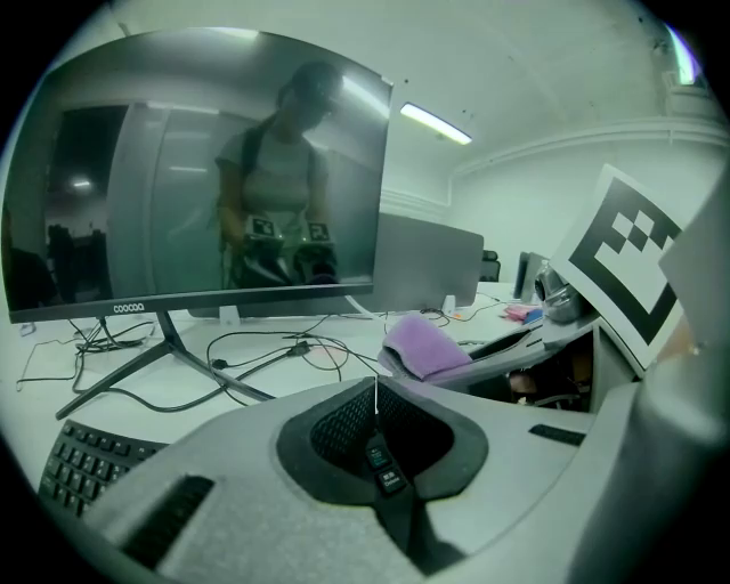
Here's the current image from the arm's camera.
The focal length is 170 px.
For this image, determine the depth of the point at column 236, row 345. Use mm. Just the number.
237
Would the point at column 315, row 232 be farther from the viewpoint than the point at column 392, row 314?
No.
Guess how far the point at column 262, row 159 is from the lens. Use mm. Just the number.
137
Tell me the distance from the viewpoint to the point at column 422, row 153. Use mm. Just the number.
2856
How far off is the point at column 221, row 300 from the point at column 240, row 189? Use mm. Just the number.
116
